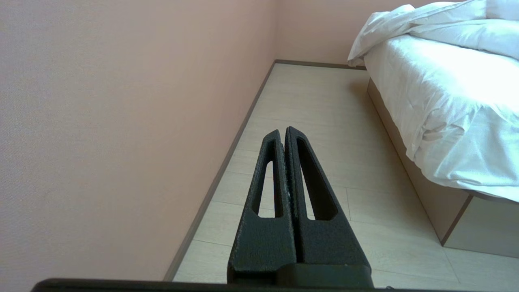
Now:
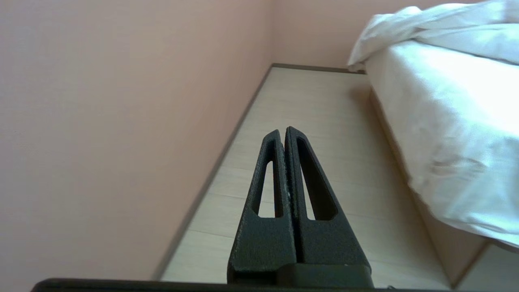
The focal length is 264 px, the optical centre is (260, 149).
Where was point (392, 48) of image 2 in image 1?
[390, 42]
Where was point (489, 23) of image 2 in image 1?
[473, 19]
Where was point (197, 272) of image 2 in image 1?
[223, 233]
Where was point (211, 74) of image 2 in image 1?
[229, 64]
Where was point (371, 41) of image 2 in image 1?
[370, 36]
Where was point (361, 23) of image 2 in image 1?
[362, 22]
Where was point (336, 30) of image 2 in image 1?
[336, 28]
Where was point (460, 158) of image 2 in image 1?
[444, 124]
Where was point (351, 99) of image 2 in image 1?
[351, 92]
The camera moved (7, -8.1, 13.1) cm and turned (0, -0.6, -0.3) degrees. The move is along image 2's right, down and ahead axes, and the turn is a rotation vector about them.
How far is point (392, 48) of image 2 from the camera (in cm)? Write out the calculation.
Same point in image 1: (390, 42)
Lens distortion: small
With the camera's turn undone = (390, 42) rotated by (0, 0.6, 0.3) degrees = (394, 42)
Shift in y = 42 - 48 = -6 px, too small to triangulate
Depth by eye ~ 113.3 cm
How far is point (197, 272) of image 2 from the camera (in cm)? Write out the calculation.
Same point in image 1: (223, 233)
Lens distortion: small
With the camera's turn undone = (223, 233) rotated by (0, 0.6, 0.3) degrees = (225, 233)
Shift in y = 233 - 272 = -39 px
Pixels from centre = 233 - 149 = 84 px
Depth = (focal length * move down - pixels from centre * move ahead) / shift = (264 * (-8.1) - 84 * 13.1) / (-39) = (-2138.4 - 1100.4) / (-39) = -3238.8 / (-39) = 83.0 cm
